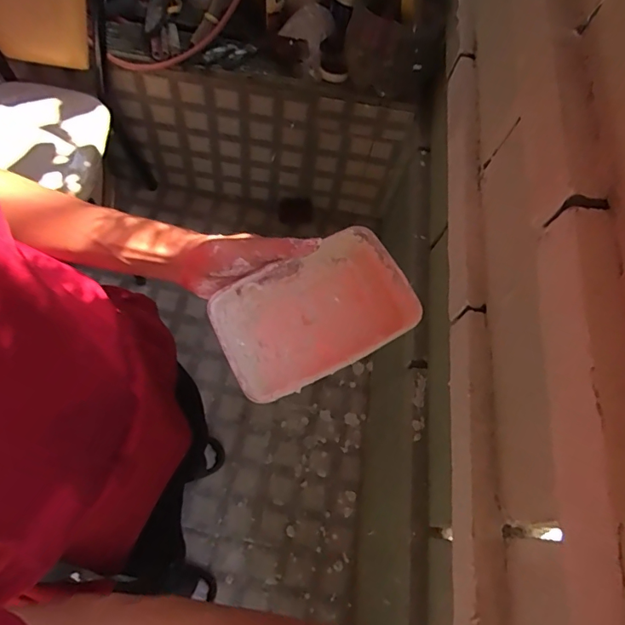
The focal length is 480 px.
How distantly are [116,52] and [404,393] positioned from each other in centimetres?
125.2

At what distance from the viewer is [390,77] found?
1.22m

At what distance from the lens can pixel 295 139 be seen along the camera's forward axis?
1.46 meters

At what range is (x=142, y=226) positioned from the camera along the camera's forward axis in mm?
440

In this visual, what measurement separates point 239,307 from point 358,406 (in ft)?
3.73

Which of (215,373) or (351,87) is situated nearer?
(351,87)

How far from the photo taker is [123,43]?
1.22m

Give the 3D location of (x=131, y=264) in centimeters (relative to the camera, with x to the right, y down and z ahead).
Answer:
(-17.0, -4.5, 45.1)

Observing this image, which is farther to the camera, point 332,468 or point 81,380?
point 332,468

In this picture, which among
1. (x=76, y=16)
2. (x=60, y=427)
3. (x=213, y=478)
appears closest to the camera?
(x=60, y=427)

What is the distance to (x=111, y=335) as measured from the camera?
1.443ft

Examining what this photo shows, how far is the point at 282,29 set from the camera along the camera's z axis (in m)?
1.24

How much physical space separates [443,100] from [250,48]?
1.745 feet

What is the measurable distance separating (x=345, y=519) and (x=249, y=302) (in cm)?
113.1

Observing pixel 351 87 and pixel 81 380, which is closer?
pixel 81 380

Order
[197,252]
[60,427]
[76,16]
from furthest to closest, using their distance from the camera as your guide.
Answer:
[76,16] → [197,252] → [60,427]

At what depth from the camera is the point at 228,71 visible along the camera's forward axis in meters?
1.27

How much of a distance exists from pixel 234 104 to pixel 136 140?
1.201ft

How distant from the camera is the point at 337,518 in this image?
139.0cm

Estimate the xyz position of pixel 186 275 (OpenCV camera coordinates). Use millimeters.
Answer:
(-118, -35, 446)

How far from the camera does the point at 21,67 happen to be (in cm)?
119.5

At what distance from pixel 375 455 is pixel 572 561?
100.0 centimetres

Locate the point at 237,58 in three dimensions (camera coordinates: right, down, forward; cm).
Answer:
(-20.0, -67.6, 127.2)
